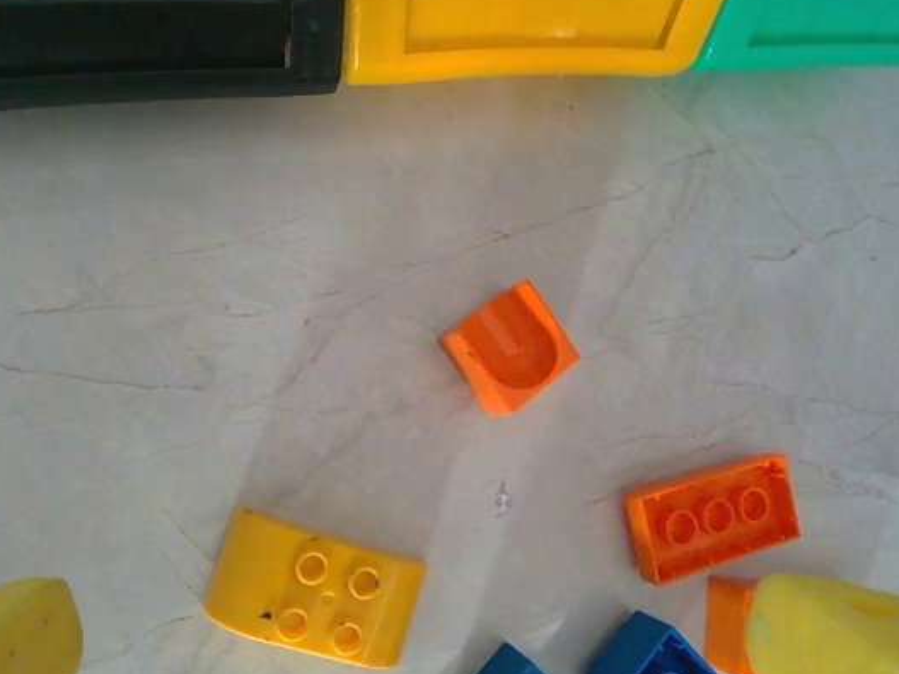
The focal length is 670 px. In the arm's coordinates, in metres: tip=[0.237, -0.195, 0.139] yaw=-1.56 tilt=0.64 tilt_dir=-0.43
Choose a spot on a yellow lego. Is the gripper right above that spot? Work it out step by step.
Yellow lego: at (292, 587)
Spot straight below the gripper: (298, 520)
Gap right in the image ≈ -0.002 m
Gap up in the image ≈ -0.018 m
Image right, in the arm's axes = (cos(yaw), sin(yaw)) = (cos(-1.56), sin(-1.56)) = (0.011, -1.000)
Image up, in the arm's axes = (-sin(yaw), cos(yaw)) = (1.000, 0.011)
Move = gap right × image right + gap up × image up = -0.002 × (0.011, -1.000) + (-0.018) × (1.000, 0.011) = (-0.018, 0.002) m
Goal = tip + move = (0.237, -0.195) + (-0.018, 0.002) = (0.219, -0.193) m
Distance to move = √((-0.018)² + 0.002²) = 0.018 m
Lined up (within 0.02 m)? 0.018 < 0.02, so yes
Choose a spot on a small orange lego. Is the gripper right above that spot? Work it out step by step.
Small orange lego: at (509, 347)
Spot straight below the gripper: (298, 520)
Gap right in the image ≈ 0.066 m
Gap up in the image ≈ 0.052 m
Image right, in the arm's axes = (cos(yaw), sin(yaw)) = (cos(-1.56), sin(-1.56)) = (0.011, -1.000)
Image up, in the arm's axes = (-sin(yaw), cos(yaw)) = (1.000, 0.011)
Move = gap right × image right + gap up × image up = 0.066 × (0.011, -1.000) + 0.052 × (1.000, 0.011) = (0.053, -0.065) m
Goal = tip + move = (0.237, -0.195) + (0.053, -0.065) = (0.290, -0.260) m
Distance to move = √(0.053² + (-0.065)²) = 0.084 m
Lined up (within 0.02 m)? 0.084 ≥ 0.02, so no
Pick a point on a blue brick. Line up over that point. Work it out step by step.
Blue brick: at (649, 673)
Spot straight below the gripper: (298, 520)
Gap right in the image ≈ 0.113 m
Gap up in the image ≈ -0.053 m
Image right, in the arm's axes = (cos(yaw), sin(yaw)) = (cos(-1.56), sin(-1.56)) = (0.011, -1.000)
Image up, in the arm's axes = (-sin(yaw), cos(yaw)) = (1.000, 0.011)
Move = gap right × image right + gap up × image up = 0.113 × (0.011, -1.000) + (-0.053) × (1.000, 0.011) = (-0.052, -0.114) m
Goal = tip + move = (0.237, -0.195) + (-0.052, -0.114) = (0.185, -0.309) m
Distance to move = √((-0.052)² + (-0.114)²) = 0.125 m
Lined up before the move (within 0.02 m)? 0.125 ≥ 0.02, so no
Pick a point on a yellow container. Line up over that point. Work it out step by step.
Yellow container: at (562, 11)
Spot straight below the gripper: (298, 520)
Gap right in the image ≈ 0.070 m
Gap up in the image ≈ 0.149 m
Image right, in the arm's axes = (cos(yaw), sin(yaw)) = (cos(-1.56), sin(-1.56)) = (0.011, -1.000)
Image up, in the arm's axes = (-sin(yaw), cos(yaw)) = (1.000, 0.011)
Move = gap right × image right + gap up × image up = 0.070 × (0.011, -1.000) + 0.149 × (1.000, 0.011) = (0.150, -0.068) m
Goal = tip + move = (0.237, -0.195) + (0.150, -0.068) = (0.387, -0.263) m
Distance to move = √(0.150² + (-0.068)²) = 0.165 m
Lined up before the move (within 0.02 m)? 0.165 ≥ 0.02, so no
